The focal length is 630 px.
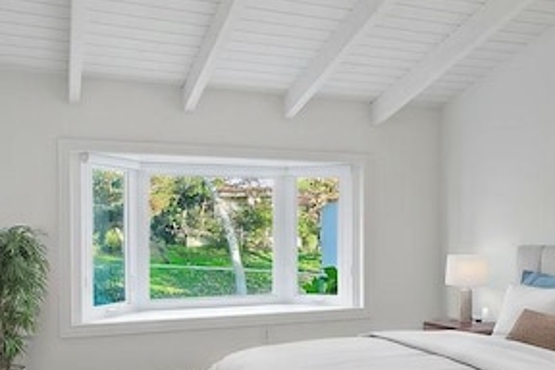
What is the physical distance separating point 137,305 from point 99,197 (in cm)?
101

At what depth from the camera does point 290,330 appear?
552 cm

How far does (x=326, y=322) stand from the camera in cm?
560

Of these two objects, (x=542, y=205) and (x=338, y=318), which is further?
(x=338, y=318)

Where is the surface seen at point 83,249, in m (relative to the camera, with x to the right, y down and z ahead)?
(-1.56, 0.53, 5.14)

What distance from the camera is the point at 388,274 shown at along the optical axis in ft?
19.1

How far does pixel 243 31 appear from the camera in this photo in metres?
4.54

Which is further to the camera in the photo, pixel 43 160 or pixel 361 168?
pixel 361 168

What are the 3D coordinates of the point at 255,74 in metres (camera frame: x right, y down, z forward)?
(-0.17, -0.88, 5.18)

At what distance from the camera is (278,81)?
532 centimetres

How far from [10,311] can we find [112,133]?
1570mm

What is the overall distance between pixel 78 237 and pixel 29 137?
2.75 feet

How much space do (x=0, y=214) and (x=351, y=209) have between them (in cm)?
300

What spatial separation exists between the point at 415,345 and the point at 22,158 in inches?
128

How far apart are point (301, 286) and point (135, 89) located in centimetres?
240

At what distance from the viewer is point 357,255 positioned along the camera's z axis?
19.2ft

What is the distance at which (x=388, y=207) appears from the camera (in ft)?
19.3

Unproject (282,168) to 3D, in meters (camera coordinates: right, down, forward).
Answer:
(0.05, -0.14, 6.04)

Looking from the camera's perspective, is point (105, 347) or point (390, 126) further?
point (390, 126)

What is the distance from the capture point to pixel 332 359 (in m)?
3.11

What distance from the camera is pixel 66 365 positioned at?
4.87m
